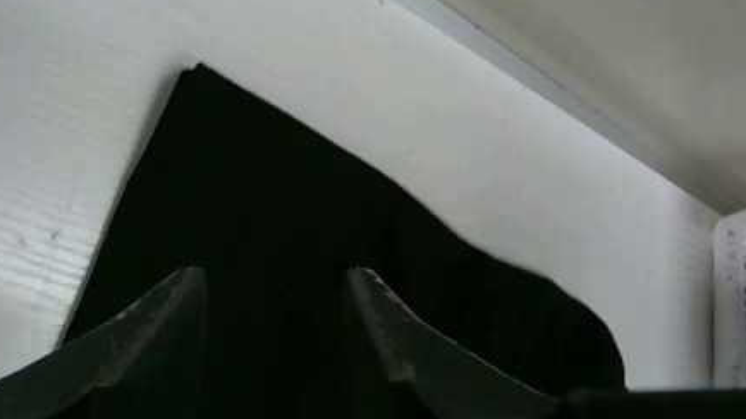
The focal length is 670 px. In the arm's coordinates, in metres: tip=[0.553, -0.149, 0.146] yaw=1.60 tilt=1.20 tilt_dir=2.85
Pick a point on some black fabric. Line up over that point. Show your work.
Black fabric: pixel (239, 193)
Where the gripper would land: (68, 308)
Offset right in the picture: about 0.070 m
Offset up in the picture: about 0.051 m
Picture right, in the arm's axes = (cos(yaw), sin(yaw)) = (cos(1.60), sin(1.60)) = (-0.029, 1.000)
Picture up, in the arm's axes = (-sin(yaw), cos(yaw)) = (-1.000, -0.029)
Move = offset right * picture right + offset up * picture up = 0.070 * (-0.029, 1.000) + 0.051 * (-1.000, -0.029) = (-0.053, 0.069) m
New position = tip + move = (0.553, -0.149) + (-0.053, 0.069) = (0.500, -0.080) m
Length of the move = sqrt((-0.053)^2 + 0.069^2) = 0.087 m
Lined up to begin with (within 0.02 m)? 0.087 >= 0.02, so no
